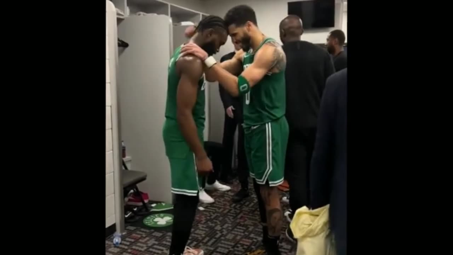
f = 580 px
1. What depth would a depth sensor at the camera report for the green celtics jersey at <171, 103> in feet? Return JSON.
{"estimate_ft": 14.3}
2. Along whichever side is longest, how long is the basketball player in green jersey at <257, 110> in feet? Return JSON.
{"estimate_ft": 6.5}
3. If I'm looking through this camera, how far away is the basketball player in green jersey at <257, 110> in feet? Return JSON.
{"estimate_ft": 15.3}
